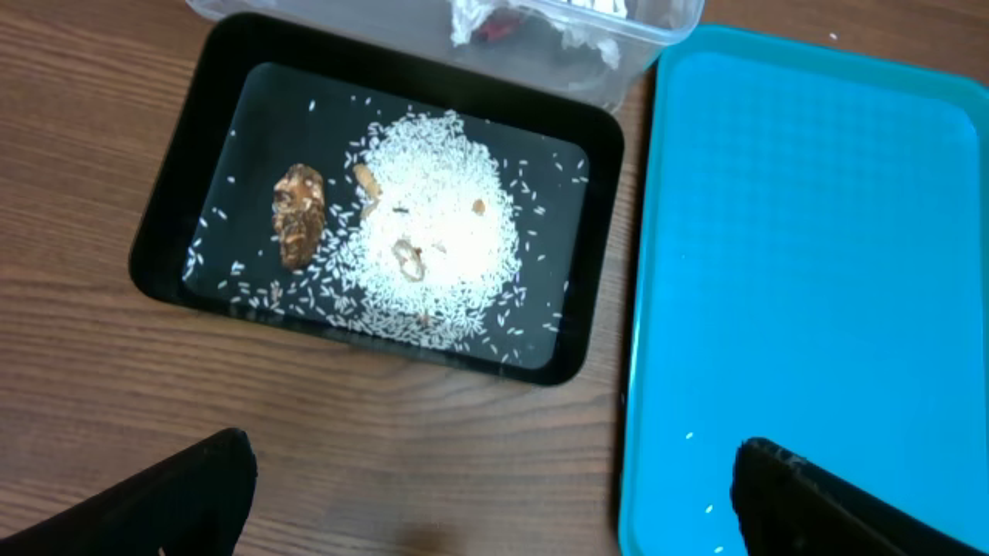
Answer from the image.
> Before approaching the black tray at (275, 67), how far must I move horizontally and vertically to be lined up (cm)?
left: 15.2, up: 5.3
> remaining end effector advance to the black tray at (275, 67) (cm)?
30.1
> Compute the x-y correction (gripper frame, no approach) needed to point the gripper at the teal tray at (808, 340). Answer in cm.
right: 23.1, down: 13.0
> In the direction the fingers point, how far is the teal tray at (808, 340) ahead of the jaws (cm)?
24.0
